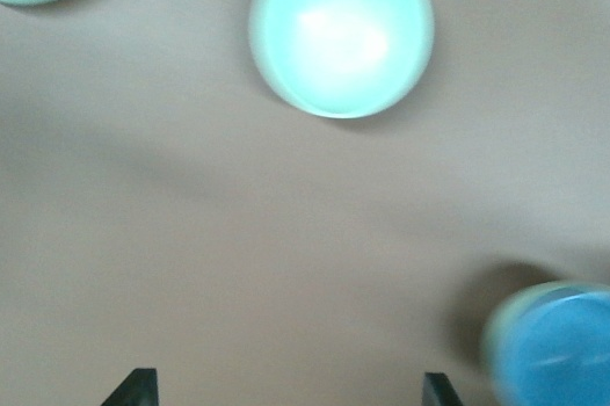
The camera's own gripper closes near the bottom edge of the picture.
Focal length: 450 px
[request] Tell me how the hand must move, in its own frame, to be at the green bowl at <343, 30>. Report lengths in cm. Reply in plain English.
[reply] To bring the fingertips to the green bowl at <343, 30>, the gripper must move 3.2cm right, 21.6cm up and 25.7cm forward.
